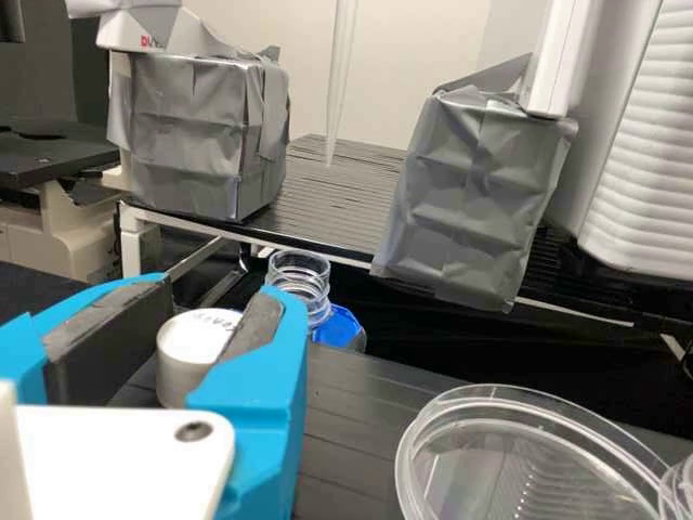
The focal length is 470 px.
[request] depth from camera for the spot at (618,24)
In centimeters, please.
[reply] Its depth is about 28.3 cm.
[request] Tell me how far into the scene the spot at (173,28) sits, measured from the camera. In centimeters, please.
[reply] That's 34.6 cm.
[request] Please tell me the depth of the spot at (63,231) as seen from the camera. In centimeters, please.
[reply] It's roughly 40.6 cm from the lens.
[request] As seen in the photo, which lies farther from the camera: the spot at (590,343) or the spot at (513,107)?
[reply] I'd go with the spot at (590,343).
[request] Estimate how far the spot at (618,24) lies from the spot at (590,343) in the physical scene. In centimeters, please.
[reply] The distance is about 38.1 cm.
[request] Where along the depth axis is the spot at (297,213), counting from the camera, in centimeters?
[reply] 41.2 cm or so.
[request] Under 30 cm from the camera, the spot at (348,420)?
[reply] yes
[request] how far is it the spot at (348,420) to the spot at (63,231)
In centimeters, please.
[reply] Looks like 33.8 cm.
